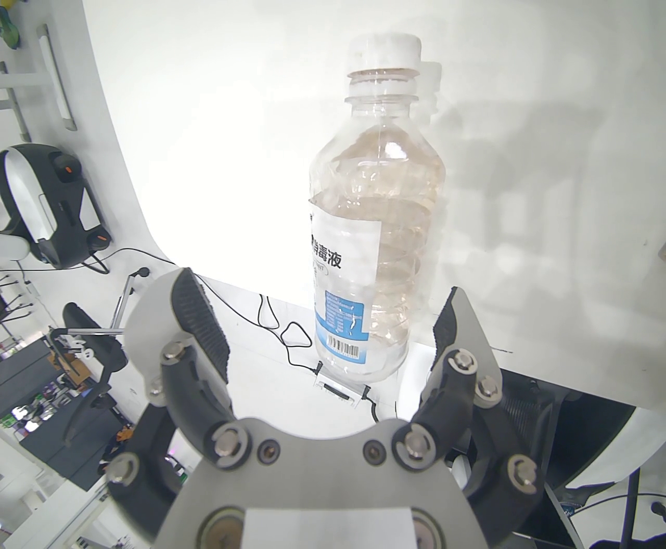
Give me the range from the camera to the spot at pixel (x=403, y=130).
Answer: 0.096 m
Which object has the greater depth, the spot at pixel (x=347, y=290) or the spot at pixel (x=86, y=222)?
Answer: the spot at pixel (x=86, y=222)
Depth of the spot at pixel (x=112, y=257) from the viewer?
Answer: 1.599 m
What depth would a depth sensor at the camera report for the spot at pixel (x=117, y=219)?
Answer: 1.383 m
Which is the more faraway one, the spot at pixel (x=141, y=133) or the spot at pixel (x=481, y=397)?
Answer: the spot at pixel (x=141, y=133)
